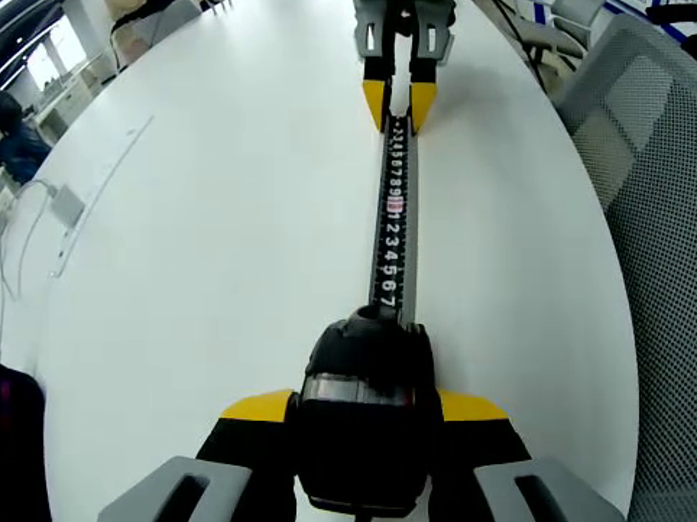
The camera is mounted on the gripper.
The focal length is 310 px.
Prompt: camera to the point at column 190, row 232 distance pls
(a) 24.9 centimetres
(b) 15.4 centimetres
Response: (a) 24.9 centimetres

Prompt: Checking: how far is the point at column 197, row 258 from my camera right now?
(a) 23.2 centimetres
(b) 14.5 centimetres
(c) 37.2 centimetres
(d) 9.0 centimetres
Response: (a) 23.2 centimetres

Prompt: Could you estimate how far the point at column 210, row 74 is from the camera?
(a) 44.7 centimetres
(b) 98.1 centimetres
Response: (a) 44.7 centimetres

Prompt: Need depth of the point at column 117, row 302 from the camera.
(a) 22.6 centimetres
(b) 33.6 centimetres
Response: (a) 22.6 centimetres

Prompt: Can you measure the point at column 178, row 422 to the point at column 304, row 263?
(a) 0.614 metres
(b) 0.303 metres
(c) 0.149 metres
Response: (c) 0.149 metres

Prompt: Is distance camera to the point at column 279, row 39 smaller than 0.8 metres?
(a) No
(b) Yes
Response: (b) Yes

